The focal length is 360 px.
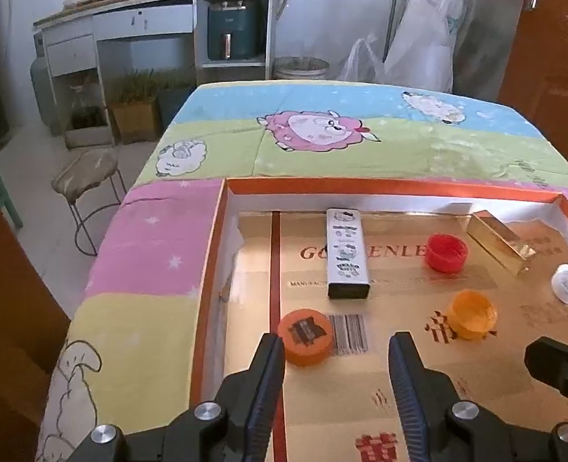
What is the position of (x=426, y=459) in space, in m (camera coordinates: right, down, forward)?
(0.030, 0.051, 0.063)

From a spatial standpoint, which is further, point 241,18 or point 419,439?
point 241,18

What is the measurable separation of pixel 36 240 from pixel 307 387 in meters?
1.48

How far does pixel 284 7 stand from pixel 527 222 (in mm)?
1808

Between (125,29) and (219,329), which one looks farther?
(125,29)

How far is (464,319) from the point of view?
18.4 centimetres

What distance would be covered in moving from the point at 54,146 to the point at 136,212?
6.696 feet

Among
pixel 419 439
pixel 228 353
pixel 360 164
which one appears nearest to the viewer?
pixel 419 439

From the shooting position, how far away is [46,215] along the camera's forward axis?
1.32m

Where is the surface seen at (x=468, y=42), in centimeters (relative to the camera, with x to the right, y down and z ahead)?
(79.3, -87.5, 129.5)

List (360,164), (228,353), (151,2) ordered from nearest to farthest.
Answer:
1. (228,353)
2. (360,164)
3. (151,2)

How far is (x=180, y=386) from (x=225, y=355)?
0.03 metres

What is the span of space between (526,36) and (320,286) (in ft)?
3.21

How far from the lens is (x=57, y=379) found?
0.17 m

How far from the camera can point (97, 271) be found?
23.3 centimetres

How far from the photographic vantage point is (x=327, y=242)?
0.24 m

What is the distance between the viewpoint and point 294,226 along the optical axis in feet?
0.87

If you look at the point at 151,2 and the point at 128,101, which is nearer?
the point at 151,2

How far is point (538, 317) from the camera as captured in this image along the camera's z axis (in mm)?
190

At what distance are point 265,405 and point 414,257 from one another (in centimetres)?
18.3

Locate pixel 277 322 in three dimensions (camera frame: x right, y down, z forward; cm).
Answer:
(-0.5, 5.2, 20.1)

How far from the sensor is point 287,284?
8.77 inches

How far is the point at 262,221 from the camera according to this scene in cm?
27.0
